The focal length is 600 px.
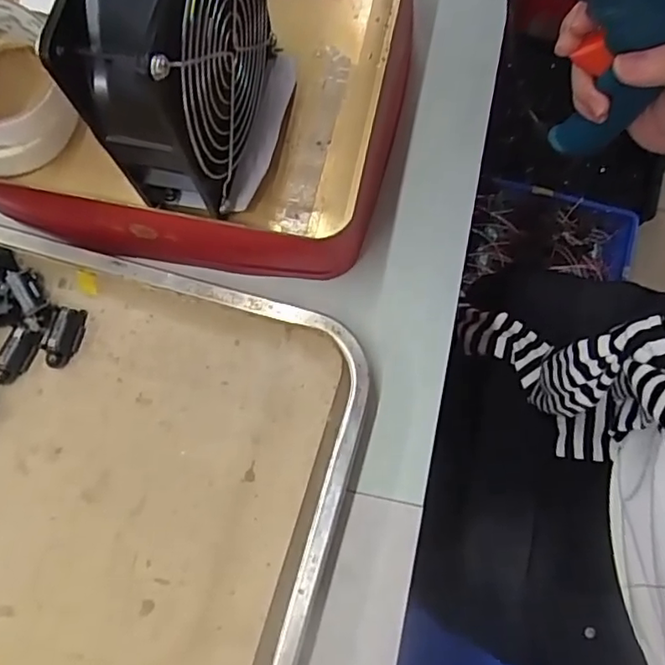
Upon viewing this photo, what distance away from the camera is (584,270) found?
3.395 ft

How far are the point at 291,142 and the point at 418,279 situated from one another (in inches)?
4.57

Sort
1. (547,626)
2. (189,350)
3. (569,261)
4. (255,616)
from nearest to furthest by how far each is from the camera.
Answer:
(255,616) → (189,350) → (547,626) → (569,261)

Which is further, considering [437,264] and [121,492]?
[437,264]

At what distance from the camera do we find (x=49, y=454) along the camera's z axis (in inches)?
13.81

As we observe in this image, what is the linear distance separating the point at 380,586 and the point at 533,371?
23.7 centimetres

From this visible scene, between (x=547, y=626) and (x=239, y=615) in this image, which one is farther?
(x=547, y=626)

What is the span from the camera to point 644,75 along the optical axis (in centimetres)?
29.9

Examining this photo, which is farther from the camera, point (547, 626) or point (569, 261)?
point (569, 261)

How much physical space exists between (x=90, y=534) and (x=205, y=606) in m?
0.074

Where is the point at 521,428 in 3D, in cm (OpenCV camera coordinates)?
(15.5, 7.8, 48.9)

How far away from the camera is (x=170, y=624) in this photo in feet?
1.073

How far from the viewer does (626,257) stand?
1050mm

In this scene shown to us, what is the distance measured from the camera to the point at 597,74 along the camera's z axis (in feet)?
1.088

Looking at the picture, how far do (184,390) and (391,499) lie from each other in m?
0.134

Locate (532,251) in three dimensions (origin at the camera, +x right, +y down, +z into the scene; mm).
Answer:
(359, -145, 1054)

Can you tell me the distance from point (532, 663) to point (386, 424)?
261 mm

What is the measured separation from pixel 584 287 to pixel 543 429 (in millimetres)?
162

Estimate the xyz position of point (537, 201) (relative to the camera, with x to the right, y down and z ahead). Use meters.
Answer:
(0.377, -0.241, 1.072)

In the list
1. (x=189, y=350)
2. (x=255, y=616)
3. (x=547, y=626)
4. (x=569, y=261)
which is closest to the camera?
(x=255, y=616)

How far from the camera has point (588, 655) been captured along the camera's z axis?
0.445 m

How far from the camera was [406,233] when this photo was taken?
387mm

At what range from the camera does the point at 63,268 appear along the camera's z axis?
0.363m
